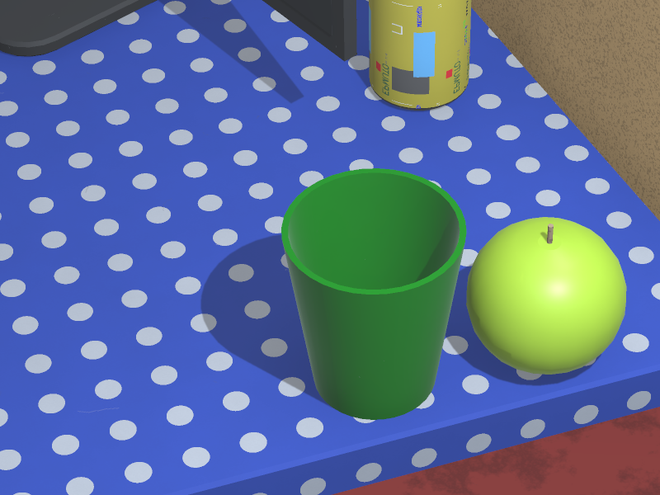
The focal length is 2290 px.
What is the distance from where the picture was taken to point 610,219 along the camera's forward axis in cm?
114.5

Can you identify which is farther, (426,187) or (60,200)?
(60,200)

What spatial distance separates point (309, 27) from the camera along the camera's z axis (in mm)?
1136

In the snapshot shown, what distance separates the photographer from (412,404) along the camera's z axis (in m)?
1.050

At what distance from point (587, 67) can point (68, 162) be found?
271mm

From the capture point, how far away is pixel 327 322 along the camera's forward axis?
1003 millimetres

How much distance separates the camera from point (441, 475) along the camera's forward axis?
7.392 feet

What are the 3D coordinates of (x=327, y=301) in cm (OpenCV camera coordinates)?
(-0.1, 2.3, 99.0)

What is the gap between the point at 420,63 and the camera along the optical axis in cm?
118.2

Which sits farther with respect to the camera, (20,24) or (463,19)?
(20,24)

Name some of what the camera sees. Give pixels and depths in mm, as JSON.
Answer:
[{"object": "cup", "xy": [374, 249], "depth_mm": 1059}]

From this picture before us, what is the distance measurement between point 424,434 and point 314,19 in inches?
8.63

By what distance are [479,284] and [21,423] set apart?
0.220m

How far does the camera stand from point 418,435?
104.6 centimetres

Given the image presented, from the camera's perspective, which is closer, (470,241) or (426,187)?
(426,187)

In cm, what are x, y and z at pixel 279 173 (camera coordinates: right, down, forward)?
(-2.6, -3.8, 117.5)

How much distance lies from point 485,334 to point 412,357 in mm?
43

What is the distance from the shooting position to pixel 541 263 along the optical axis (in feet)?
3.370
